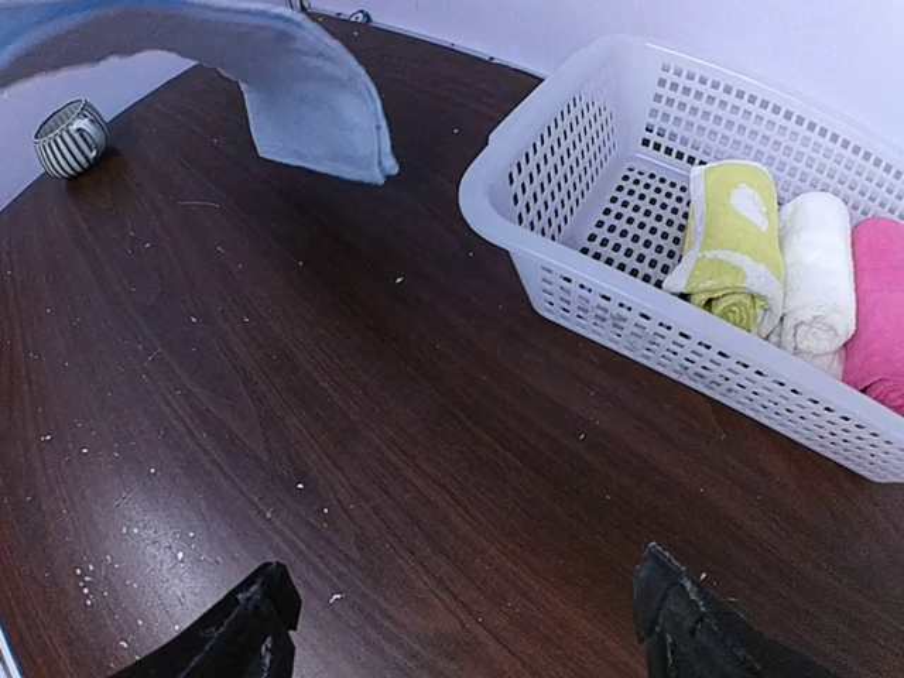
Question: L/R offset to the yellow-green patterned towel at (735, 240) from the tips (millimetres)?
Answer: 161 millimetres right.

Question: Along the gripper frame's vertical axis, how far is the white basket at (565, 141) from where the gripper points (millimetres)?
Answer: 87 millimetres up.

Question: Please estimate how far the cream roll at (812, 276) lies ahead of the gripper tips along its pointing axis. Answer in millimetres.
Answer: Roughly 173 millimetres.

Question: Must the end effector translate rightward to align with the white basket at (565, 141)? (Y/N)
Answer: Y.

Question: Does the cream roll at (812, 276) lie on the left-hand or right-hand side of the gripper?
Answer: Right.

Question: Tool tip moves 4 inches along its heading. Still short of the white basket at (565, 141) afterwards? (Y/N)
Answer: Y.

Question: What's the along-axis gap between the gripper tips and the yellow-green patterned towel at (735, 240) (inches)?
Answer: Roughly 7.4 inches.

